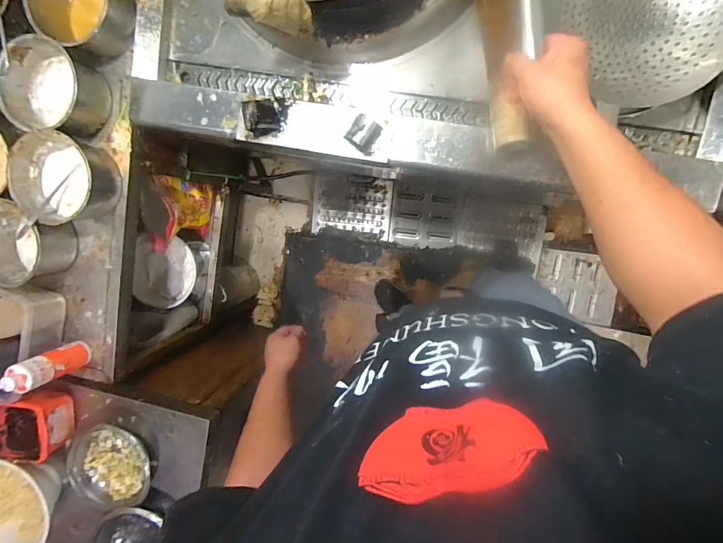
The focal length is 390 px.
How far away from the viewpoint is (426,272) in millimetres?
1502

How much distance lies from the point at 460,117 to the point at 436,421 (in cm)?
55.2

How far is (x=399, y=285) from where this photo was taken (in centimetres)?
151.4

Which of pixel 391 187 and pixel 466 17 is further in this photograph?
pixel 391 187

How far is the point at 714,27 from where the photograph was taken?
580 mm

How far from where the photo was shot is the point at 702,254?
0.329m

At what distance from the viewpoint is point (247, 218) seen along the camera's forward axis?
153.9 centimetres

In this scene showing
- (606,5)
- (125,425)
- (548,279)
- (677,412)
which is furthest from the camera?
(548,279)

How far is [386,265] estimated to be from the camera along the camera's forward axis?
4.944ft

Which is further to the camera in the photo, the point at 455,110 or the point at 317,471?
the point at 455,110

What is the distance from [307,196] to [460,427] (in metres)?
1.306

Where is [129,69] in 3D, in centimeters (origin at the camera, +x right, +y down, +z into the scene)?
(-42.0, -36.7, 70.9)

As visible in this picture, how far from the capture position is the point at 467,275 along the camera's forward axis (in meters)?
1.479

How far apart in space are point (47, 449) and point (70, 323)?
243 millimetres

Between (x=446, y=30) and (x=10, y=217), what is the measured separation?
2.906 ft

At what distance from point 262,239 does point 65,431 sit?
0.905m

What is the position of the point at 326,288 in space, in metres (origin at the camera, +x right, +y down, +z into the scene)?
(-0.140, 0.065, 1.546)

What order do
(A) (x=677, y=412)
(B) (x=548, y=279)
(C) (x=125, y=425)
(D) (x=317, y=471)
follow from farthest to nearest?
(B) (x=548, y=279) > (C) (x=125, y=425) > (D) (x=317, y=471) > (A) (x=677, y=412)

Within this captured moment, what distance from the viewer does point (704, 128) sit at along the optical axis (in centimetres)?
62.8

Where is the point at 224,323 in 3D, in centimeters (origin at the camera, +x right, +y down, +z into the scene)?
(-52.8, 19.8, 150.5)

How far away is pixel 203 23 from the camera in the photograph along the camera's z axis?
714 millimetres

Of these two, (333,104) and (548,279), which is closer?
(333,104)

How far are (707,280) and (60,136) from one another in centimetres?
91.2
